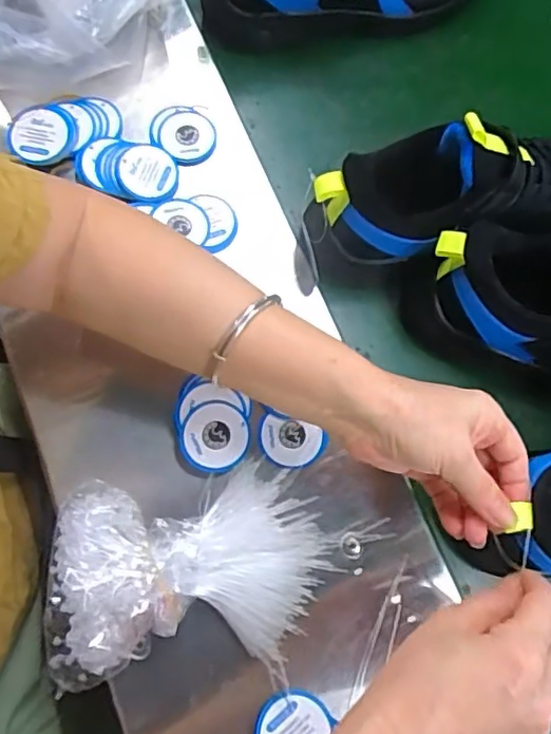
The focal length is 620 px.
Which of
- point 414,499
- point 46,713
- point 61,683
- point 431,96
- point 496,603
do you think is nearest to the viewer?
point 496,603

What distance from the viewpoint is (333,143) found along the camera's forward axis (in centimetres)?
56.0

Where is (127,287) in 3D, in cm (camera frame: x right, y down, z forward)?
(-8.7, -4.7, 36.0)

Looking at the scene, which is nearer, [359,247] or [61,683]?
[61,683]

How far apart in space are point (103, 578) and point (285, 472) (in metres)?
0.138

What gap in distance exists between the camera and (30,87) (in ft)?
1.587

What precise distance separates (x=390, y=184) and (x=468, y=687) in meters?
0.320

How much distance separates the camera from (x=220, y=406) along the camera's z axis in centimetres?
44.6

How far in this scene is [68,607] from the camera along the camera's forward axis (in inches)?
15.32

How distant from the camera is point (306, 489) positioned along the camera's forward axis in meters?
0.451

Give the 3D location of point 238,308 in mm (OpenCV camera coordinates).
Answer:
(-23, -36, 374)

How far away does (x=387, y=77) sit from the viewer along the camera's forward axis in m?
0.587

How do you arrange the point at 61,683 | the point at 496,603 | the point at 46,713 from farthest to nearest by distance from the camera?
the point at 46,713 > the point at 61,683 > the point at 496,603

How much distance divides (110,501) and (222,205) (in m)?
0.243

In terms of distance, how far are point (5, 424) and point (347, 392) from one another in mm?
293

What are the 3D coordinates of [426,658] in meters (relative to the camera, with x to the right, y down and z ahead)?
(0.075, 0.143, 0.321)

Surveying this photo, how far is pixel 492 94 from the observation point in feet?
1.885

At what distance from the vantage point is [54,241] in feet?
1.126

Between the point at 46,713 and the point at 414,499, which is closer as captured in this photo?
the point at 414,499

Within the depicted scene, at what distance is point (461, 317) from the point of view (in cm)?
48.2

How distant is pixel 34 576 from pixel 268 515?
193mm

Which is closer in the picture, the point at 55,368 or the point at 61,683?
the point at 61,683

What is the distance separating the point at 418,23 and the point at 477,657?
0.553 metres
